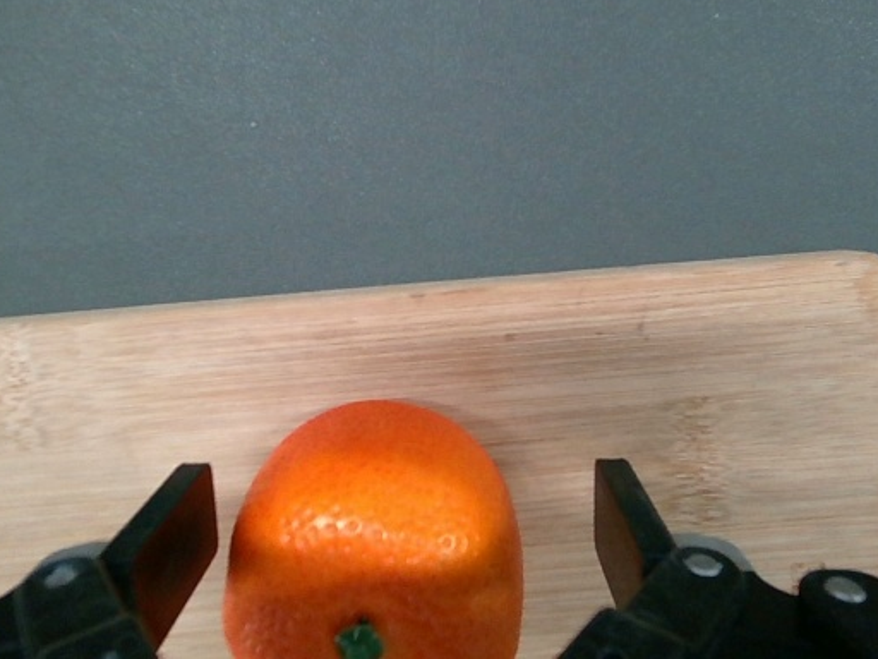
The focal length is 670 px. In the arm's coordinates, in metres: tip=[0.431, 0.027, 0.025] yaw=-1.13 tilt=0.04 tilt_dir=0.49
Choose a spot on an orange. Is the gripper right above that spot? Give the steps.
Orange: pixel (378, 538)
Going straight down, the gripper lands at: (407, 506)
Gap right in the picture: about -0.003 m
Gap up in the picture: about 0.007 m (as if seen from straight overhead; perspective puts the point's pixel below the landing spot)
Picture right, in the arm's axes = (cos(yaw), sin(yaw)) = (cos(-1.13), sin(-1.13)) = (0.427, -0.904)
Picture up, in the arm's axes = (-sin(yaw), cos(yaw)) = (0.904, 0.427)
Move = gap right * picture right + gap up * picture up = -0.003 * (0.427, -0.904) + 0.007 * (0.904, 0.427) = (0.005, 0.006) m
New position = tip + move = (0.431, 0.027) + (0.005, 0.006) = (0.436, 0.033) m
Distance to move = sqrt(0.005^2 + 0.006^2) = 0.008 m
Lined up (within 0.02 m)? 0.008 < 0.02, so yes
